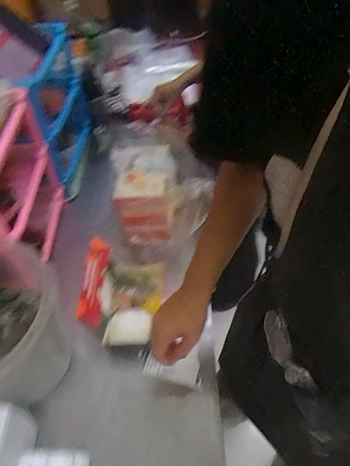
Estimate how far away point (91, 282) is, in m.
0.623
